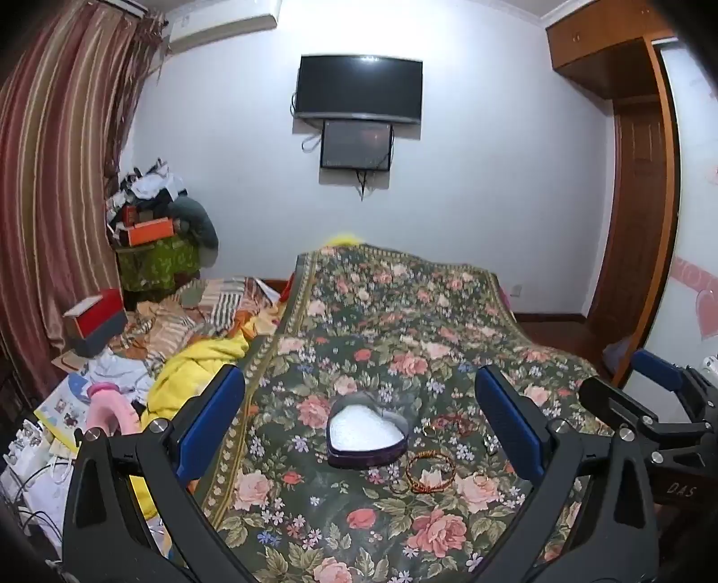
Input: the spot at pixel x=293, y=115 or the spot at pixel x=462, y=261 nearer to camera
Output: the spot at pixel x=293, y=115
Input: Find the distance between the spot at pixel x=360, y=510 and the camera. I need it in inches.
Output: 8.3 in
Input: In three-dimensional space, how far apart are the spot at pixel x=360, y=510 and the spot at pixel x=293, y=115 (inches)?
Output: 69.3 in
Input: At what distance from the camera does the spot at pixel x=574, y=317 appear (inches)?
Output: 75.3 in
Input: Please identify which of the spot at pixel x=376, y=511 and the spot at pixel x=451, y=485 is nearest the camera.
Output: the spot at pixel x=376, y=511
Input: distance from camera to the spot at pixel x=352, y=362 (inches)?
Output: 17.4 in
